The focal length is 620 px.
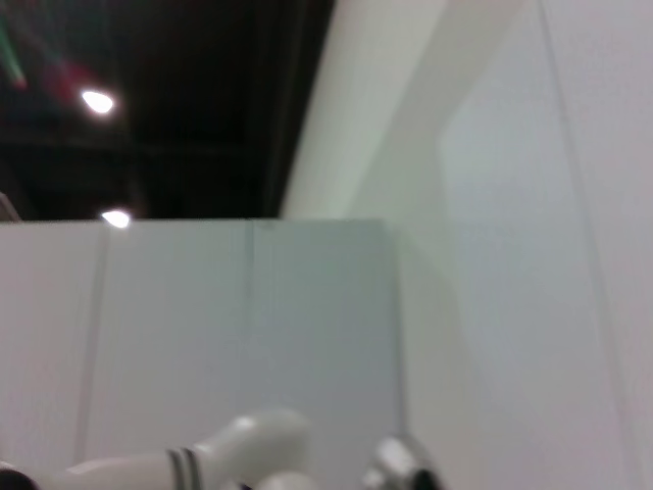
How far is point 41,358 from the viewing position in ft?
4.421

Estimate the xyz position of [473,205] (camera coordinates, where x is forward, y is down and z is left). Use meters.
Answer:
(0.993, -0.067, -0.226)

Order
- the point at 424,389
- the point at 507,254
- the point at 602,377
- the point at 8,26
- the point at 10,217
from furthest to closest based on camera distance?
the point at 10,217, the point at 8,26, the point at 424,389, the point at 507,254, the point at 602,377

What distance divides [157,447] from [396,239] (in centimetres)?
68.5

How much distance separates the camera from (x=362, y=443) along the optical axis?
1324 millimetres

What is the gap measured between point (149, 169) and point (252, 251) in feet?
10.598

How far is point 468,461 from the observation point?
39.49 inches

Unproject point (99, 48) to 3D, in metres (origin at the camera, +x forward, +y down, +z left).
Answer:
(3.247, -1.037, 1.218)

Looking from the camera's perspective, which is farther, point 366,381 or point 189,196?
point 189,196

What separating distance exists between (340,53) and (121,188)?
10.026 ft

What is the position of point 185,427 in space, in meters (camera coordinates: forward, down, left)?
(1.322, 0.382, 0.315)

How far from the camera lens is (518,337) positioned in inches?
33.20

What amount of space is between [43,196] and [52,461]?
12.231 ft

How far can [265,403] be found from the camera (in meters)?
1.343

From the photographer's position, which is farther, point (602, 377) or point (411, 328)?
point (411, 328)

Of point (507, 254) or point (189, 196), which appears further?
point (189, 196)

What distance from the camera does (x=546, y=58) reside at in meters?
0.783

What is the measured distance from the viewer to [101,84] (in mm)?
3515

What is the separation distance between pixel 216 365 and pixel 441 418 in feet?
1.683

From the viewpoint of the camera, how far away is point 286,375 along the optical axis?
136.5 centimetres

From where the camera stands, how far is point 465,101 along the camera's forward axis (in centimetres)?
103.6

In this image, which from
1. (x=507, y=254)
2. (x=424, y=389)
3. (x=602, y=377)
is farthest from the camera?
(x=424, y=389)

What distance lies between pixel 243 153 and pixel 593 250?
12.814 ft
